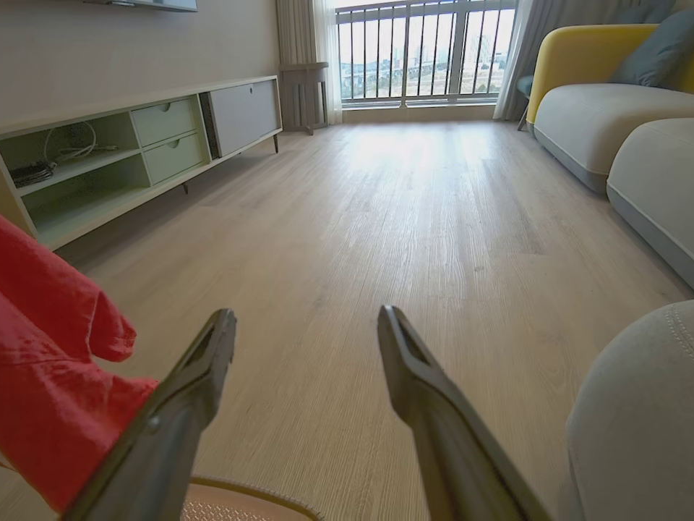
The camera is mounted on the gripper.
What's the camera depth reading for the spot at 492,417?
Approx. 26.7 in.

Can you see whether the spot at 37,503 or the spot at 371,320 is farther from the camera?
The spot at 371,320.

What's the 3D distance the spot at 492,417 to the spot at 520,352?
Approx. 8.0 in.

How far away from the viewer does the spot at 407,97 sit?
Approx. 135.7 in.

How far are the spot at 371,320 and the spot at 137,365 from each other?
Approx. 22.8 in.

